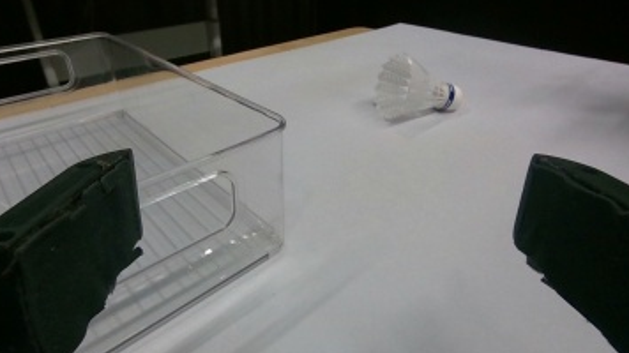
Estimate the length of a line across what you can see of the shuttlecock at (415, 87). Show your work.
Physical size ≈ 8.2 cm
Edges: (375, 87), (458, 87)
Size in the image = 458 - 375 = 83 px
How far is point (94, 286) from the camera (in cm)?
7.3
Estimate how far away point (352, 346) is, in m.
0.166
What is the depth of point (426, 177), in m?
0.280
